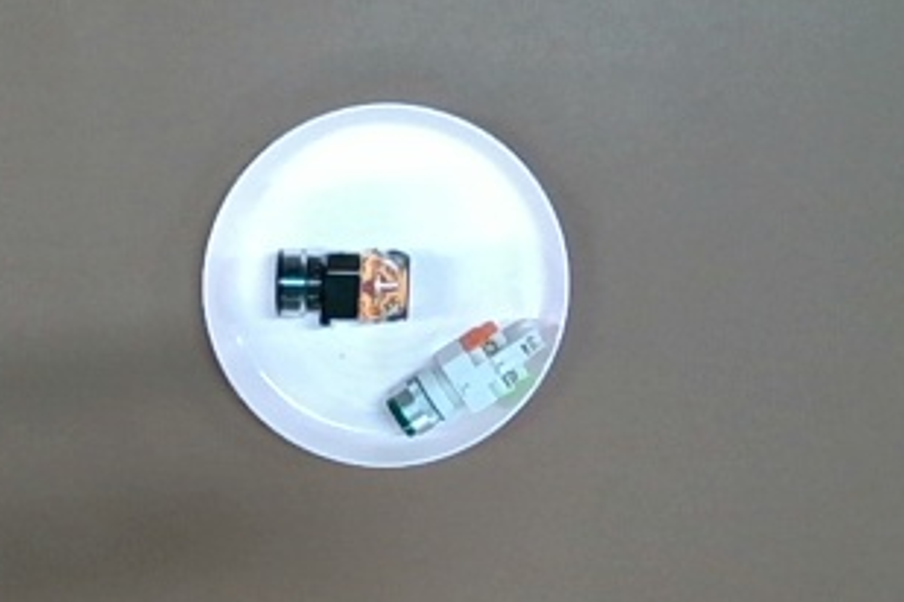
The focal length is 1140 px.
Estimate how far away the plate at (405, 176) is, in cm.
57.9
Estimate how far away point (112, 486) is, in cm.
61.5
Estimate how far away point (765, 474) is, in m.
0.60
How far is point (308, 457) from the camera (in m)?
0.61
